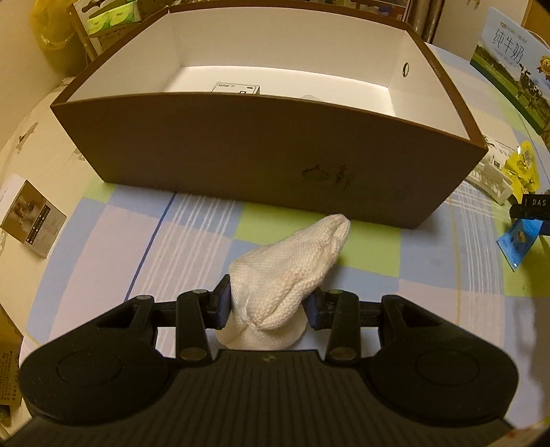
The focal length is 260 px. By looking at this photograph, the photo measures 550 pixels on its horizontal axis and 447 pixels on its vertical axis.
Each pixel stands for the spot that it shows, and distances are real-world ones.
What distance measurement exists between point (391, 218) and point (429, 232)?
0.052 metres

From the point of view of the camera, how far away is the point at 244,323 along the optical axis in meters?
0.118

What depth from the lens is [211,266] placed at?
0.204 meters

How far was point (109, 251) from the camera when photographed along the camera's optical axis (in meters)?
0.208

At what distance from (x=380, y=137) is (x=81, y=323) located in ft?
0.916

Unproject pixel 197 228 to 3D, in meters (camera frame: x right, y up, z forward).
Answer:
(-0.063, -0.010, 0.221)

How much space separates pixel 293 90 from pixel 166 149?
8.29 inches

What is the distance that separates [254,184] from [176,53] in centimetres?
29.9

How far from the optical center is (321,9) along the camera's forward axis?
0.804ft

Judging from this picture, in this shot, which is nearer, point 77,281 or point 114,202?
point 77,281

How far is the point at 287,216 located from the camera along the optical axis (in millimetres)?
226

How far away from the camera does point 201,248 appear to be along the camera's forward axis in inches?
8.34

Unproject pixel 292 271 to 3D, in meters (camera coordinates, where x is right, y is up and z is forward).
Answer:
(0.011, -0.025, 0.116)

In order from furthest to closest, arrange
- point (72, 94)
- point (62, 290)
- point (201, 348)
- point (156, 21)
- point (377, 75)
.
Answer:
point (377, 75)
point (156, 21)
point (62, 290)
point (72, 94)
point (201, 348)

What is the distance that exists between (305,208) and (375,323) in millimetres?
140

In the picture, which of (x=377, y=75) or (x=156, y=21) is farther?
(x=377, y=75)

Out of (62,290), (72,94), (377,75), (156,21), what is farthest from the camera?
(377,75)

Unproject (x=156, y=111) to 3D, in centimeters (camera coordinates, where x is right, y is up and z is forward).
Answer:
(-7.4, 7.0, 14.6)

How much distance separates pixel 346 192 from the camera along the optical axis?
192 mm

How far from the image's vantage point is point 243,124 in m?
0.148

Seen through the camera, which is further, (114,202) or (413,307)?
(114,202)

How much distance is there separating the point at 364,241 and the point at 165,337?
0.602ft

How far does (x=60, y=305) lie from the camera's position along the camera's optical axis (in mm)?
179
